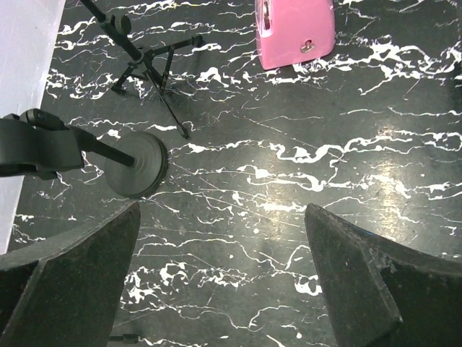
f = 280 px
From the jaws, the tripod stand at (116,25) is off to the left as seen in the photo.
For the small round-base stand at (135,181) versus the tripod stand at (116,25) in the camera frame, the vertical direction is down.
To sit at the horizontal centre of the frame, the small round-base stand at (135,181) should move right.
